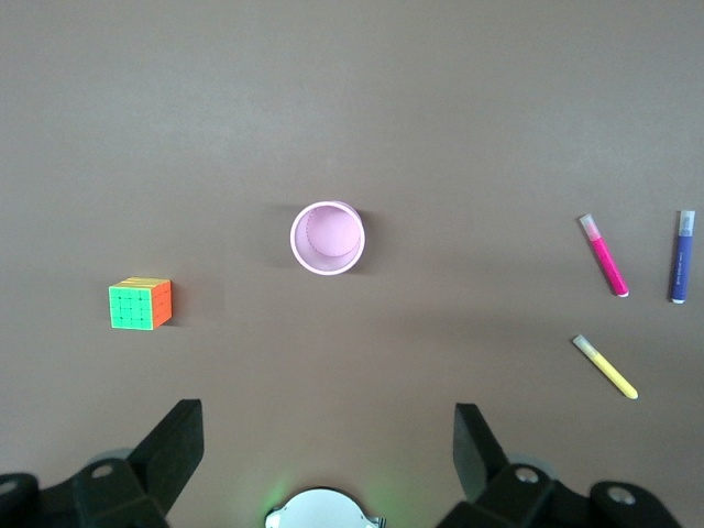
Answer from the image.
* **camera depth of the pink marker near (604, 255):** 0.594 meters
* **camera depth of the pale pink cup near (327, 237):** 0.603 meters
* **direct distance the point at (113, 468)–the pink marker near (604, 255):** 0.641 meters
